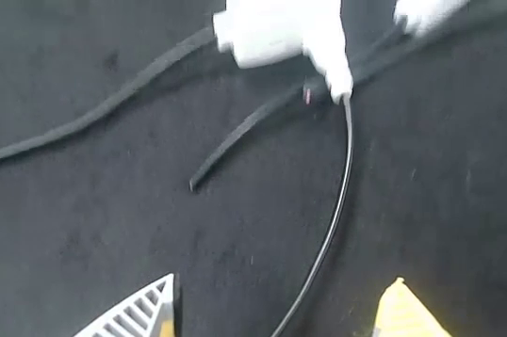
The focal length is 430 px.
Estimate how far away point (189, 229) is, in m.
0.191
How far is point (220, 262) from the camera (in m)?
0.187
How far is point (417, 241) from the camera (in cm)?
18.8
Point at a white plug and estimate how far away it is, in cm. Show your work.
Pixel: (265, 32)
Edge pixels: (221, 50), (344, 50)
Size in pixels = 344 - 221 = 123 px
Real size: about 5.9 cm
Depth = focal length * real size / size in pixels = 430 * 5.9 / 123 = 20.6 cm
